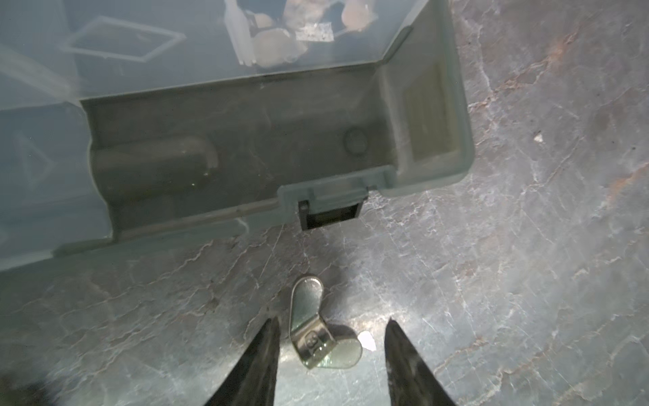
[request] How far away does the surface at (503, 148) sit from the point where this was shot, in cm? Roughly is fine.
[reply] about 14 centimeters
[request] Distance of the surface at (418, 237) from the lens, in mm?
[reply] about 131 millimeters
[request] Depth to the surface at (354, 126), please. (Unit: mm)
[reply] about 122 millimeters
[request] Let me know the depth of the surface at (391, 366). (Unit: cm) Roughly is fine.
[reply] about 7 centimeters
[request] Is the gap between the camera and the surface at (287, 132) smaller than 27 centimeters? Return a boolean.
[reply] true
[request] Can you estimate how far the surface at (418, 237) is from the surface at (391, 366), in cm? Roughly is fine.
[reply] about 8 centimeters
